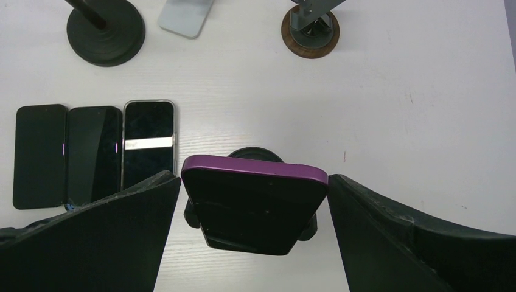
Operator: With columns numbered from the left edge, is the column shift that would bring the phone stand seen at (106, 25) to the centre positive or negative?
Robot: Positive.
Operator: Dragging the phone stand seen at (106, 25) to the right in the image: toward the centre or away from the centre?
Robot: Toward the centre.
